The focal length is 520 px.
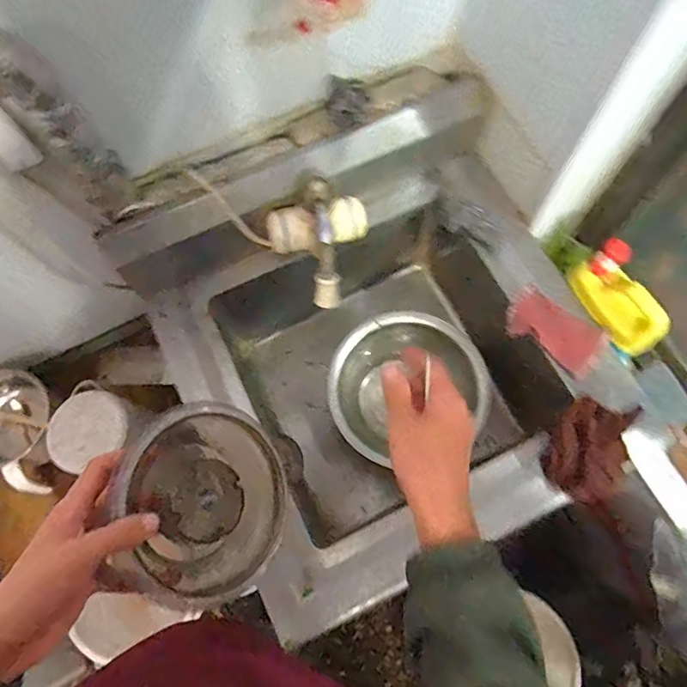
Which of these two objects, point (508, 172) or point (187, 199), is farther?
point (508, 172)

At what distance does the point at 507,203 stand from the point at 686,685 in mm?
837

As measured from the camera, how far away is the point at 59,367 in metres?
1.015

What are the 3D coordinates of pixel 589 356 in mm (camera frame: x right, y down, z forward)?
(356, 19, 757)

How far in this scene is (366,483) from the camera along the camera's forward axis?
965 millimetres

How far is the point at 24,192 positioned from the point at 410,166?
1.782 ft

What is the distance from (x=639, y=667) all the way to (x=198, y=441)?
917mm

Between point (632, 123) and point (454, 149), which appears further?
point (454, 149)

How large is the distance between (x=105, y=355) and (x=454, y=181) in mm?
734

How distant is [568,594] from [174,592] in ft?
2.939

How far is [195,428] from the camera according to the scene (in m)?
0.480

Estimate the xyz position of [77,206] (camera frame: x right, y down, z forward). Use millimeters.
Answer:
(-353, -182, 696)

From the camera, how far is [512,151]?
0.807 meters

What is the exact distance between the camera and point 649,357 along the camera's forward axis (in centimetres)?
91.2

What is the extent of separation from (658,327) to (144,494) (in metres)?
0.689

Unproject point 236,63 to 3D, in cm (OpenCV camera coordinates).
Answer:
(-13.7, -35.8, 67.1)

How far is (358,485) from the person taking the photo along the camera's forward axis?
970 mm

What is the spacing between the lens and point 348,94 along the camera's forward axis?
28.73 inches

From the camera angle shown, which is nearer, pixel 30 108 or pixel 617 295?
pixel 30 108

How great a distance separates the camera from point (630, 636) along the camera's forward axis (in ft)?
3.113

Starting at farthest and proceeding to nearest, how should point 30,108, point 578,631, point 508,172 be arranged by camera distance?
point 578,631
point 508,172
point 30,108

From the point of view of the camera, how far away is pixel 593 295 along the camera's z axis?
762 millimetres

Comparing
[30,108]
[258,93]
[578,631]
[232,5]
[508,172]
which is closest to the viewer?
[30,108]
